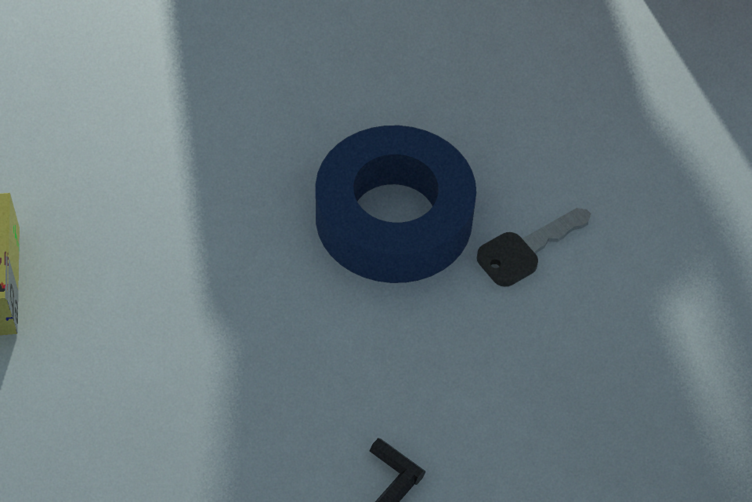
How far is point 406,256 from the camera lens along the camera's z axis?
572mm

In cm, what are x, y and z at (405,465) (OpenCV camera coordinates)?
(1.0, 7.3, 53.6)

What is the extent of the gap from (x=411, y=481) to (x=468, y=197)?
11.4 centimetres

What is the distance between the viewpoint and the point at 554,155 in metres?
0.622

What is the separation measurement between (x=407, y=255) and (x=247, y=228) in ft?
0.221

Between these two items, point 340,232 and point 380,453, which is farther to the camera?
point 340,232

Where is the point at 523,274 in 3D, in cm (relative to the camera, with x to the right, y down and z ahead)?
(5.5, 0.9, 58.5)

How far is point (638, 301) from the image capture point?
1.916 ft

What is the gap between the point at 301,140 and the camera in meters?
0.623

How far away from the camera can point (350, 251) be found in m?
0.577

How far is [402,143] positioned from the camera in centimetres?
59.9

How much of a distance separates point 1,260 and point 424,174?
161 mm

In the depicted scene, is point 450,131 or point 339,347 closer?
point 339,347

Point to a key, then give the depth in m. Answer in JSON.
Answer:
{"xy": [524, 250], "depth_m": 0.592}

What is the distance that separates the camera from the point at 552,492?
1.766 ft

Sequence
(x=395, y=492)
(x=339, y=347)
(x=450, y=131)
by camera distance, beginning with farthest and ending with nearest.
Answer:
(x=450, y=131), (x=339, y=347), (x=395, y=492)

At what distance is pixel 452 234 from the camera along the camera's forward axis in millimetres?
576

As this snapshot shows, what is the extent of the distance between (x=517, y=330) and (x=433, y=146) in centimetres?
7.9
